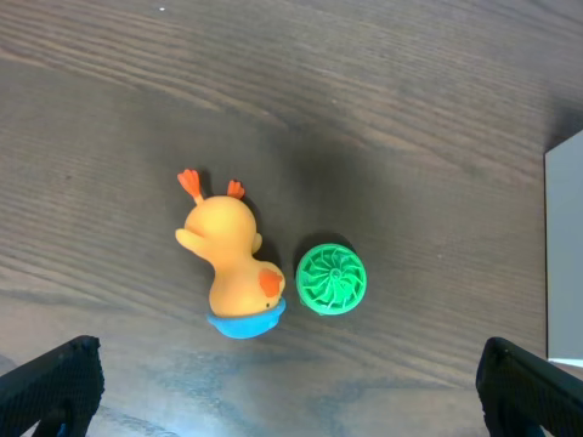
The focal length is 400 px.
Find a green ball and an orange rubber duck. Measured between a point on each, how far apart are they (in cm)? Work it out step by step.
Green ball: pixel (332, 277), depth ≈ 28.1 cm
Orange rubber duck: pixel (218, 236), depth ≈ 26.8 cm
Difference in the image plane ≈ 8.4 cm
Depth difference = 28.1 - 26.8 = 1.3 cm
Total distance = sqrt(difference in the image plane^2 + depth difference^2) = sqrt(8.4^2 + 1.3^2) = 8.5 cm
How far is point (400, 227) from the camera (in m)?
0.331
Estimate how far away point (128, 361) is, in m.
0.280
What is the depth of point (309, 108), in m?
0.357
